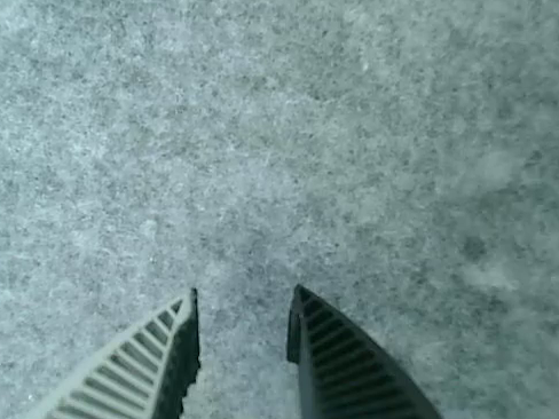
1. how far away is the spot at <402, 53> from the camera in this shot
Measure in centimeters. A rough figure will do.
15cm.
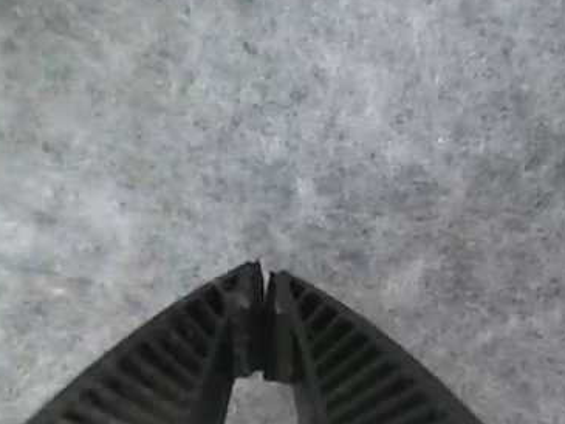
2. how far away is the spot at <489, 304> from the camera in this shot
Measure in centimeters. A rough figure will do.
14cm.
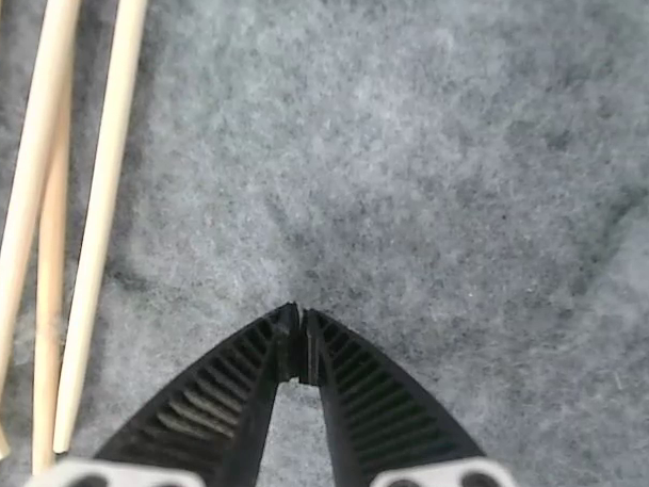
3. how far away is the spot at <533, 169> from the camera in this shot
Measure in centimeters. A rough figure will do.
12cm.
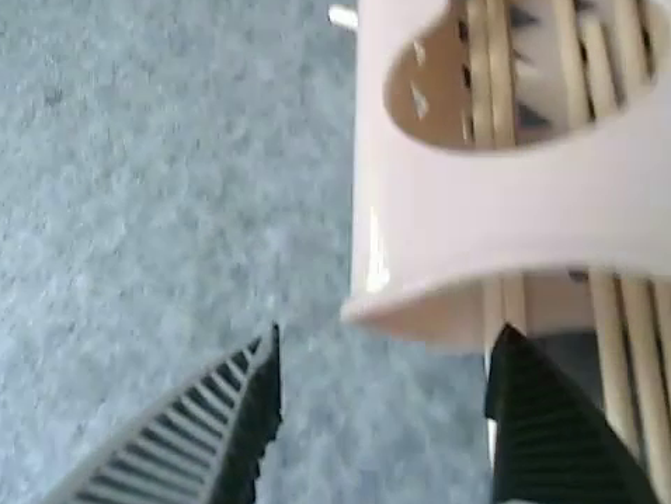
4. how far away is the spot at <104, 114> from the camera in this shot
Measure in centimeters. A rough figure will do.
29cm.
